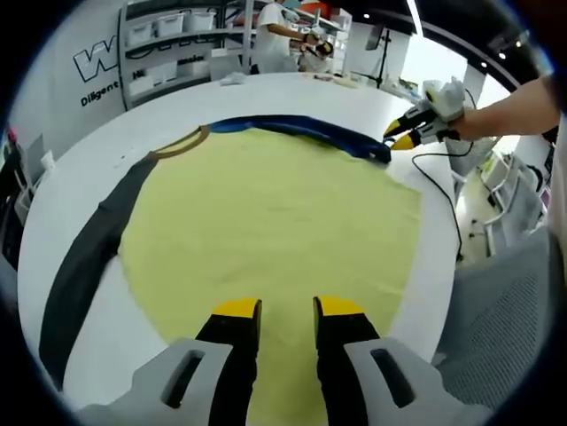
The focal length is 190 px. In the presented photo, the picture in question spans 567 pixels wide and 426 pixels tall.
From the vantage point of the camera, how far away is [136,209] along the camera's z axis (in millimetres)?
192

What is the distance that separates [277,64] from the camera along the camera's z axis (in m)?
1.150

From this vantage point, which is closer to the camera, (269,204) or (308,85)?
(269,204)

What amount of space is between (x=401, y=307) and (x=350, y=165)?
0.761 ft

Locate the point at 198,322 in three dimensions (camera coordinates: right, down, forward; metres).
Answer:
(-0.074, 0.092, 0.126)

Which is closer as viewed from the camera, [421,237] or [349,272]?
[349,272]

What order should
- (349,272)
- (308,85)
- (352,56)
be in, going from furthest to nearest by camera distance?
(352,56)
(308,85)
(349,272)

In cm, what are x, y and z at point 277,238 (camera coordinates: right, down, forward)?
(-1.0, 2.6, 19.2)

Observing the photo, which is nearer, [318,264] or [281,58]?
[318,264]

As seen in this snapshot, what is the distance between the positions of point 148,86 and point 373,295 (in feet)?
7.271

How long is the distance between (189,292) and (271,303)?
75mm

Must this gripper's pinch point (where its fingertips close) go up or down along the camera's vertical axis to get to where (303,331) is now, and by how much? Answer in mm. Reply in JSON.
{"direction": "down", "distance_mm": 47}

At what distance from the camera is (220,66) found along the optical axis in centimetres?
157.5

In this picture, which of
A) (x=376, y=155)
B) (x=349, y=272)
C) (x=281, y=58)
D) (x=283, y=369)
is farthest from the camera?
(x=281, y=58)

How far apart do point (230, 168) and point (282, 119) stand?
175 mm

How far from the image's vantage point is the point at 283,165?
278 millimetres

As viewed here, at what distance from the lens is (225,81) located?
2.342ft

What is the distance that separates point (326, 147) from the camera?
1.083ft

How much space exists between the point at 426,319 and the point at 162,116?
2.404ft

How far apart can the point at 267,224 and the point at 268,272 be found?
5.4 centimetres

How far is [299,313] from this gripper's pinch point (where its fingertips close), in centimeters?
4.1

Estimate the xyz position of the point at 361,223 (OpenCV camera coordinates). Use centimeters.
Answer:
(9.1, 1.3, 21.6)

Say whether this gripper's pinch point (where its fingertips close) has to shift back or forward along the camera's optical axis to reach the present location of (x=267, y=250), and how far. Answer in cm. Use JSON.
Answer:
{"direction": "forward", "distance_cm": 5.7}

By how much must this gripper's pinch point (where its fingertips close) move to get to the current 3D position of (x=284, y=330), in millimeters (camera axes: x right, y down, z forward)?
(1, 45, 8)

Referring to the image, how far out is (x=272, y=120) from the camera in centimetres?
35.3

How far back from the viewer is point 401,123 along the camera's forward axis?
0.949ft

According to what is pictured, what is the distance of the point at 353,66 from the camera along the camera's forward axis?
10.853ft
